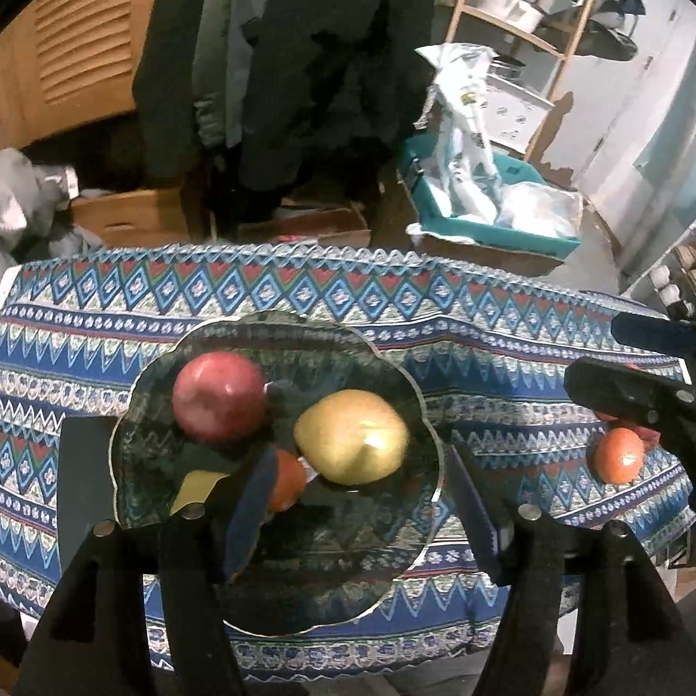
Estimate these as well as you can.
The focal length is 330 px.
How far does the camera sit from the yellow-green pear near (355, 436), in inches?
8.3 inches
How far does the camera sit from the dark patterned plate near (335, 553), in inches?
8.9 inches
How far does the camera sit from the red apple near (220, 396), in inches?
8.3 inches
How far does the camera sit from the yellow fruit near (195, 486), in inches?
7.5 inches
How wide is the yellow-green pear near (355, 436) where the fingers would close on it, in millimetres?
77 millimetres
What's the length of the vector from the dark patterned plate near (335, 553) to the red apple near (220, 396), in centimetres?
15.0 centimetres
